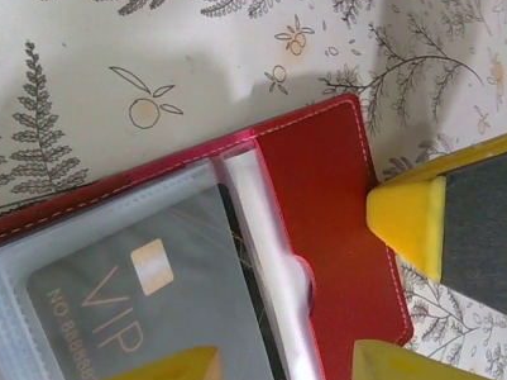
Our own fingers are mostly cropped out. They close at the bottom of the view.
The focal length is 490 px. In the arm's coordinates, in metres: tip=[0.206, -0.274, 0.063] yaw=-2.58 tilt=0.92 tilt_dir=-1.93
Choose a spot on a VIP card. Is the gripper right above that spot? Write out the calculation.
VIP card: pixel (154, 307)
Spot straight below the gripper: (170, 334)
Gap right in the picture ≈ -0.004 m
Gap up in the picture ≈ 0.007 m
Picture right, in the arm's axes = (cos(yaw), sin(yaw)) = (cos(-2.58), sin(-2.58)) = (-0.846, -0.533)
Picture up, in the arm's axes = (-sin(yaw), cos(yaw)) = (0.533, -0.846)
Move = gap right · picture right + gap up · picture up = -0.004 · (-0.846, -0.533) + 0.007 · (0.533, -0.846) = (0.007, -0.004) m
Target = tip + move = (0.206, -0.274) + (0.007, -0.004) = (0.213, -0.278) m
Distance to move = √(0.007² + (-0.004)²) = 0.008 m
Lined up (within 0.02 m)? 0.008 < 0.02, so yes
